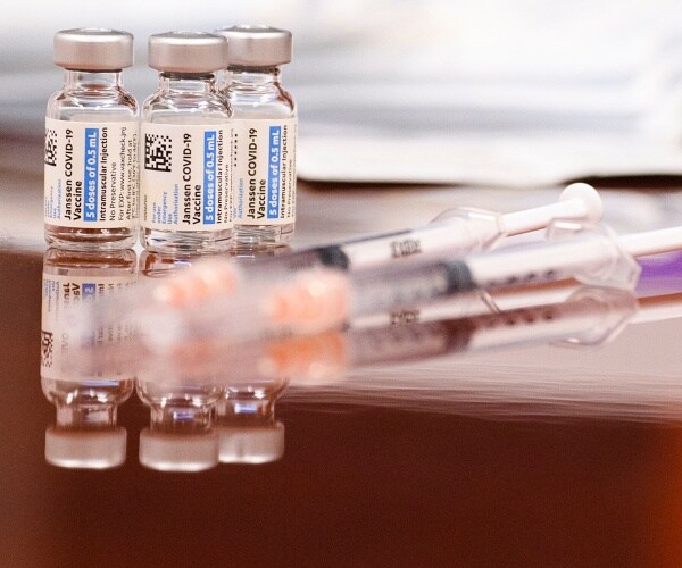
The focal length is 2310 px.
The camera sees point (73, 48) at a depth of 38.1 cm.
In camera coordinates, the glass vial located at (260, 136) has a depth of 40.2 cm.
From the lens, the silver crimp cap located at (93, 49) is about 38.0 cm away.
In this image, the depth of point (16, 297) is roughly 36.8 cm.
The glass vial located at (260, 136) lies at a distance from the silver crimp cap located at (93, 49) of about 3.7 cm.
